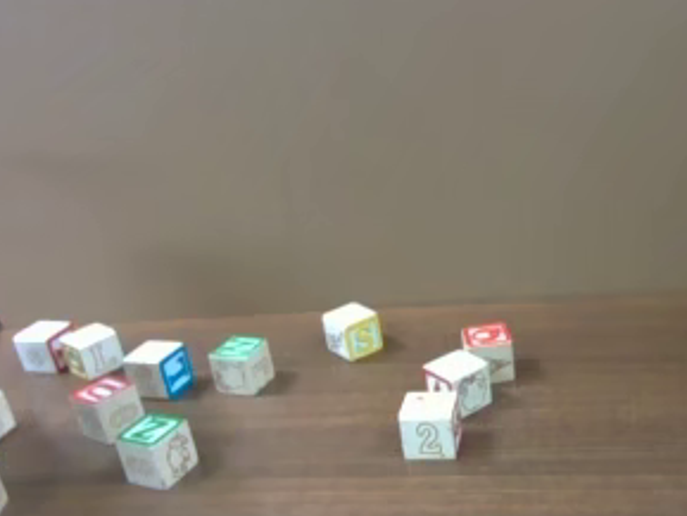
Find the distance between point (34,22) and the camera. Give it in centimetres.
62.4
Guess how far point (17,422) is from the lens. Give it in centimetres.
56.6
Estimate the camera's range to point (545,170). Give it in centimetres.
57.3
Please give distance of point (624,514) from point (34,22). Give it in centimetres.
53.4
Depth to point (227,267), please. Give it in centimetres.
66.4
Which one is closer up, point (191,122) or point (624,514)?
point (624,514)
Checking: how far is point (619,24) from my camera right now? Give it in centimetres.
52.5
